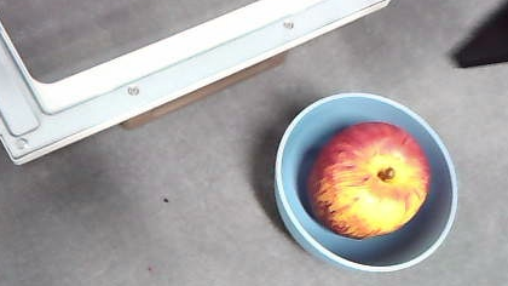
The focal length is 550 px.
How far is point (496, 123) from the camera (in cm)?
44.4
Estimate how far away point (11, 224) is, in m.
0.358
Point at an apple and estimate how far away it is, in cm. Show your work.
Pixel: (369, 176)
Edges: (325, 224), (411, 138)
Size in the image = √((411 − 325)² + (224 − 138)²) = 122 px
Real size ≈ 7.6 cm
Depth = focal length × real size ÷ size in the image = 550 × 7.6 ÷ 122 = 34.3 cm
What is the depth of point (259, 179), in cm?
39.7
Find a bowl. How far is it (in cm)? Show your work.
Pixel: (397, 251)
Edges: (365, 93), (365, 269)
Size in the image = 269 − 93 = 176 px
Real size ≈ 11.6 cm
Depth = focal length × real size ÷ size in the image = 550 × 11.6 ÷ 176 = 36.2 cm
